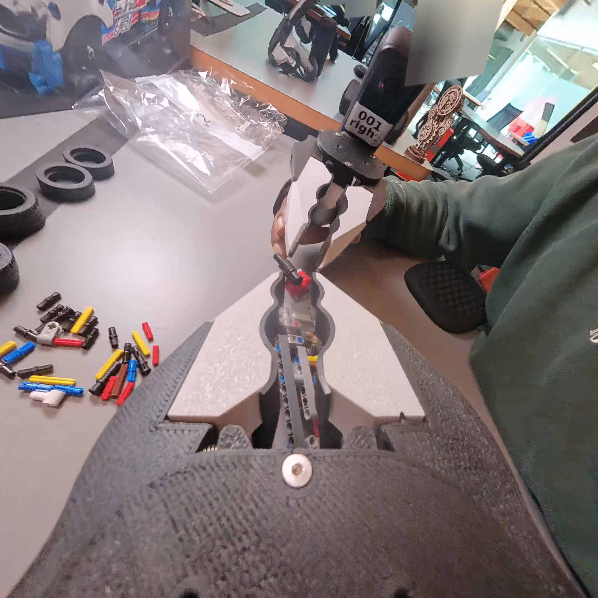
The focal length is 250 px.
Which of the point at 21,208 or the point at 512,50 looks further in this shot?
the point at 512,50

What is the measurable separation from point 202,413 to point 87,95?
18.56 inches

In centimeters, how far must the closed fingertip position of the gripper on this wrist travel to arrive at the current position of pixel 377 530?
12.3

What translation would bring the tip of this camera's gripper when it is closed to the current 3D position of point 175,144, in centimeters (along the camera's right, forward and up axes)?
(-16.7, 18.7, 19.5)

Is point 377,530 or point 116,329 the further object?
point 116,329

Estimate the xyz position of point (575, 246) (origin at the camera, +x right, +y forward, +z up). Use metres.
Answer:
(0.299, 0.271, 0.057)

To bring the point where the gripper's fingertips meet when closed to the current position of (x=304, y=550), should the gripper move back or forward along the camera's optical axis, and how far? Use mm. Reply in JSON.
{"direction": "back", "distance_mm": 112}

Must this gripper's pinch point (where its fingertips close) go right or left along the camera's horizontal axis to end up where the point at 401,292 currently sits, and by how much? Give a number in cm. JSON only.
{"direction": "right", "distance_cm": 15.5}

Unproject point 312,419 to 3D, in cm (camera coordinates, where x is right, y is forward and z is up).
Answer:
(0.9, 17.0, -8.1)

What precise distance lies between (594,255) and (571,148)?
155mm

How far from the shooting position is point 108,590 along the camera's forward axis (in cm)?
3.7

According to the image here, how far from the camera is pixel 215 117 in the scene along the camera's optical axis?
40.2 cm

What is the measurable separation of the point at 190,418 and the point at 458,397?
7.2 cm

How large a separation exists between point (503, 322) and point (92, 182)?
0.501m

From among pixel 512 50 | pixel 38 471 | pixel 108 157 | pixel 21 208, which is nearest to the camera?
pixel 38 471

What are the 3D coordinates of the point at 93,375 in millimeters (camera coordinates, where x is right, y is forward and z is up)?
(-145, 177, -54)

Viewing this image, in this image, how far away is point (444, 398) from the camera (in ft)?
0.226

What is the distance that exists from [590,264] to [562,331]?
0.241 ft

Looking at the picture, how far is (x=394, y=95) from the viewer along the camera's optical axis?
203 mm

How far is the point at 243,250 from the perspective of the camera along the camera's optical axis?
0.305 metres

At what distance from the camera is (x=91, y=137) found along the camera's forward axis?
31.3 centimetres

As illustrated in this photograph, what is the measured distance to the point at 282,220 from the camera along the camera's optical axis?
0.217 m

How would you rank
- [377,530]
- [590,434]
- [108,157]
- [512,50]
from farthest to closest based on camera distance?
[512,50] > [108,157] > [590,434] > [377,530]

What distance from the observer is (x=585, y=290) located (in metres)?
0.258

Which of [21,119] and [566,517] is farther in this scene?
[21,119]

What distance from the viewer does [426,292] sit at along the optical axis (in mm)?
376
